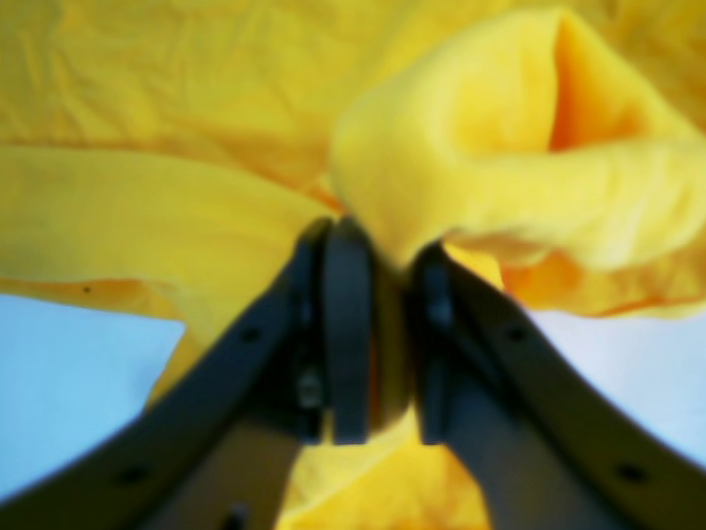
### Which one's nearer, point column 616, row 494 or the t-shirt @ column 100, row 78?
point column 616, row 494

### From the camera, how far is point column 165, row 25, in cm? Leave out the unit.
25

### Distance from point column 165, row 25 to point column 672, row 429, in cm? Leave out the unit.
26

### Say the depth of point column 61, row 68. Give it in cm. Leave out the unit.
28

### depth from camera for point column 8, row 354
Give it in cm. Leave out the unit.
33

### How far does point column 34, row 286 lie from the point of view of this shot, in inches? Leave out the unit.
12

